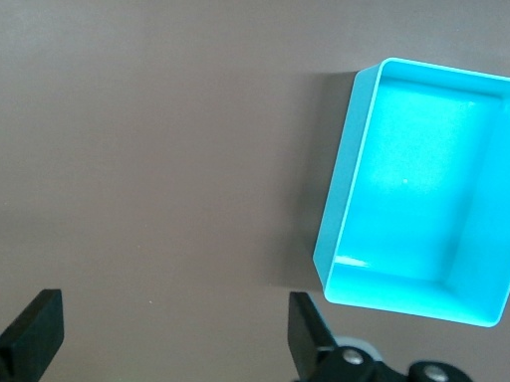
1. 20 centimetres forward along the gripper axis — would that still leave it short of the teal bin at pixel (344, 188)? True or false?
True
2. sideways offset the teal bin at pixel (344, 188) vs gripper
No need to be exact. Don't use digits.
Right: nineteen centimetres
